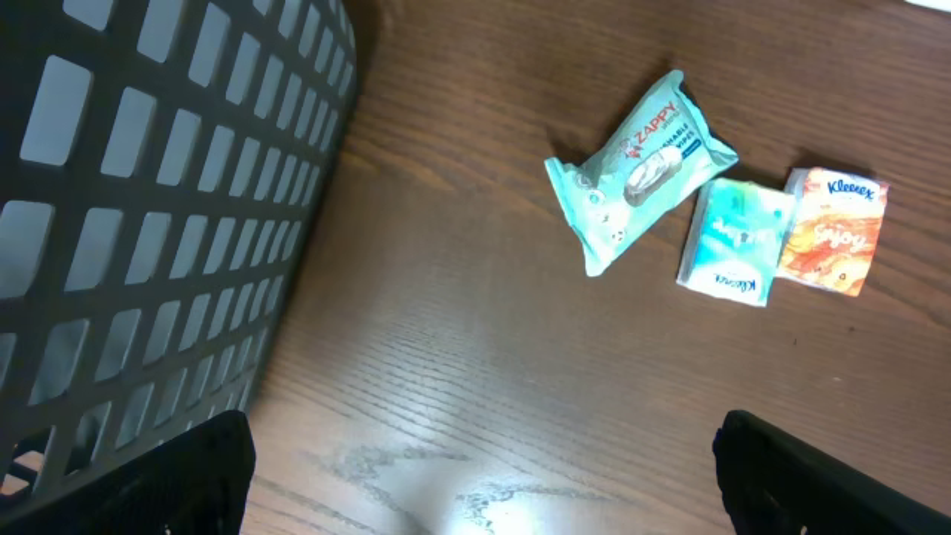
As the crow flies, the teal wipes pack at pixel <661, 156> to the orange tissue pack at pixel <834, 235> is 0.119 meters.
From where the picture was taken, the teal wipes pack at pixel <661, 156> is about 0.296 meters away.
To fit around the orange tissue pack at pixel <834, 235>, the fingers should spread 0.050 meters.
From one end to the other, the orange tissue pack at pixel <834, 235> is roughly 0.071 meters.
